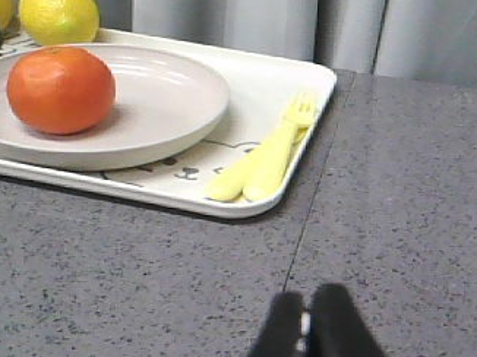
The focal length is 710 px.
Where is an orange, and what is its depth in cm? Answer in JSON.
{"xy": [62, 88], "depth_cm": 49.9}
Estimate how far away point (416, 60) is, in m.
0.695
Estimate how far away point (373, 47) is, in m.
0.707
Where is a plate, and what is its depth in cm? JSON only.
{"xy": [171, 100], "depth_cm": 60.7}
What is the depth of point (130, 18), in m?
0.785
